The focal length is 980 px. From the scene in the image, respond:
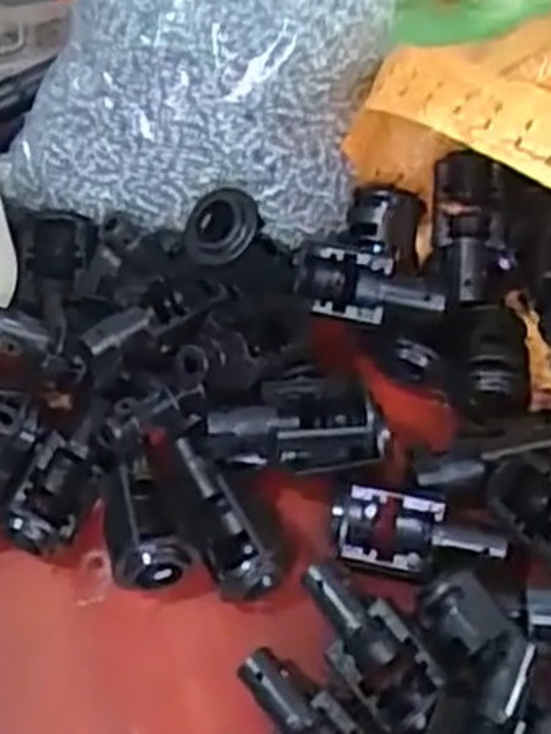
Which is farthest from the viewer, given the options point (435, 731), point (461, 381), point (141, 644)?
point (461, 381)

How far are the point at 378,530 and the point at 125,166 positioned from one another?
14.9 centimetres

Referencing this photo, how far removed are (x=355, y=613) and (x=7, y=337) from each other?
5.46 inches

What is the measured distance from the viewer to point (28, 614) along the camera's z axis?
315 millimetres

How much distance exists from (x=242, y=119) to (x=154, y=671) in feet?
0.58

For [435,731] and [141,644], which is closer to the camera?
[435,731]

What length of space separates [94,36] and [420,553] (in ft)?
0.67

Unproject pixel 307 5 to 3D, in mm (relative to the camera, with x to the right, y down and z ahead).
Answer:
(11, -122, 319)

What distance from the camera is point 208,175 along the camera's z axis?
0.33m

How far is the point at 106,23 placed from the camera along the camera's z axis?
324mm

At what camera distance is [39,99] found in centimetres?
35.1

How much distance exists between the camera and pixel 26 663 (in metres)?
0.31

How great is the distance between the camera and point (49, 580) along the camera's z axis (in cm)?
32.1

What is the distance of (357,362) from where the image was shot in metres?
0.35

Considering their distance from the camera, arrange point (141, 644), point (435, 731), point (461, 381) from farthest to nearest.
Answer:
point (461, 381) → point (141, 644) → point (435, 731)

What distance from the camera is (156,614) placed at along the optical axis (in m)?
0.32

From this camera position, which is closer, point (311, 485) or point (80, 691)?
point (80, 691)

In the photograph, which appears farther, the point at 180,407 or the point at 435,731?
the point at 180,407

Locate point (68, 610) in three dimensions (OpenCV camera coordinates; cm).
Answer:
(-6.5, 7.6, 31.6)

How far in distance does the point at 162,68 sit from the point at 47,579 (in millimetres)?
170

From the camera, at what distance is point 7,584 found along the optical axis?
0.32 meters

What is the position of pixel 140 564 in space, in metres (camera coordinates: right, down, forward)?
(-0.041, 0.058, 0.300)

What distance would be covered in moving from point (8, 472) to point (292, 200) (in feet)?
0.44
